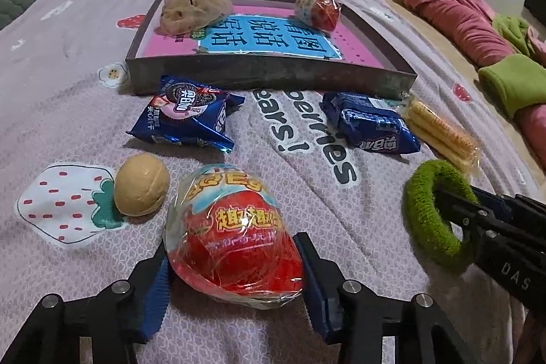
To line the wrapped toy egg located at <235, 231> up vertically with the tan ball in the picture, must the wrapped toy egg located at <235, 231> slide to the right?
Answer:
no
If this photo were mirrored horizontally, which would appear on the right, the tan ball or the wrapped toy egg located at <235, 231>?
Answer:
the tan ball
